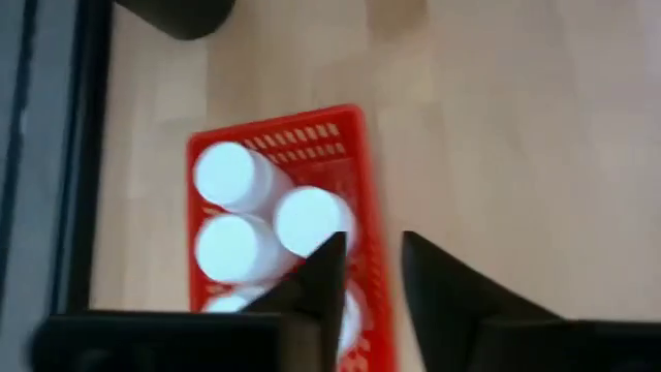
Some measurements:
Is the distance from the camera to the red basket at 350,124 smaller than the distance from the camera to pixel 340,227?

no

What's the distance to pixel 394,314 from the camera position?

approximately 21.9 cm

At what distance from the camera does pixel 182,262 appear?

approximately 25.2 cm

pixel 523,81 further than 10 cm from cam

yes

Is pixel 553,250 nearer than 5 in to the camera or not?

no

